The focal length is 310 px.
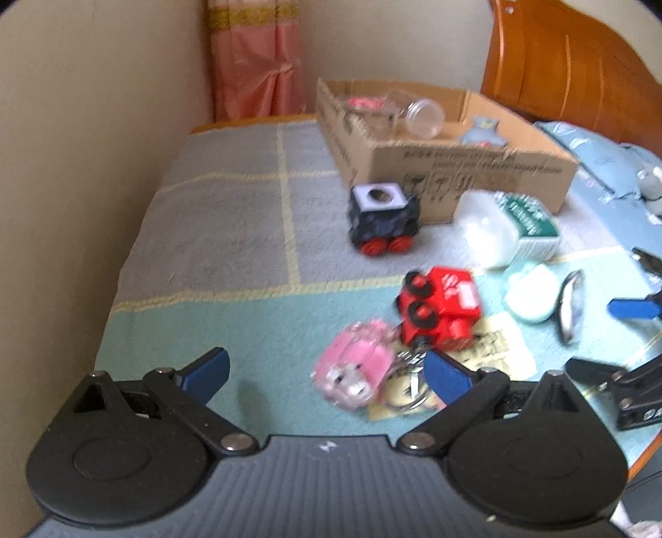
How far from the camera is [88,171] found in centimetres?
22.6

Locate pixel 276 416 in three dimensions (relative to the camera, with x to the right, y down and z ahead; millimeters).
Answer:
(-27, 73, 151)

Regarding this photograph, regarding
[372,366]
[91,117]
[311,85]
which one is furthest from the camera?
[311,85]

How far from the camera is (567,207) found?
31.1 cm

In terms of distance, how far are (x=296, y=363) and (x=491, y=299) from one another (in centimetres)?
14.8

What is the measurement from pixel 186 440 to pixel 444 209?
25.2cm

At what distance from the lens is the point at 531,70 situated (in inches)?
28.65

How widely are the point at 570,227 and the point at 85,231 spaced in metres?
0.529

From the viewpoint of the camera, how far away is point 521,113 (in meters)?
0.849

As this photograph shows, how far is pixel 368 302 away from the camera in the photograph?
20.4 cm

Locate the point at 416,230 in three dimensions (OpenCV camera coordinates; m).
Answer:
(0.066, -0.035, 0.221)

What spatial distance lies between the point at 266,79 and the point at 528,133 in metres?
0.618

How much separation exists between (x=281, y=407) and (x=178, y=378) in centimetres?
7.5

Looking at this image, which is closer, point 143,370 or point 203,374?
point 203,374

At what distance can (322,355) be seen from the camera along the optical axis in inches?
6.28

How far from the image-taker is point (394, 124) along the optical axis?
332 mm

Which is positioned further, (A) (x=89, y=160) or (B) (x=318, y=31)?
(B) (x=318, y=31)

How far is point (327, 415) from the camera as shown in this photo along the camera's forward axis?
15.3cm

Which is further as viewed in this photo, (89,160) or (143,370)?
(89,160)

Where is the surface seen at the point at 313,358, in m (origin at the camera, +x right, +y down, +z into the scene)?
(-0.008, 0.047, 0.175)

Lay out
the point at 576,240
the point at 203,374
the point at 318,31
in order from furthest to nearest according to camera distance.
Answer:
the point at 318,31
the point at 576,240
the point at 203,374

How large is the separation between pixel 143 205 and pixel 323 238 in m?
0.284

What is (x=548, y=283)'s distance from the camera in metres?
0.190
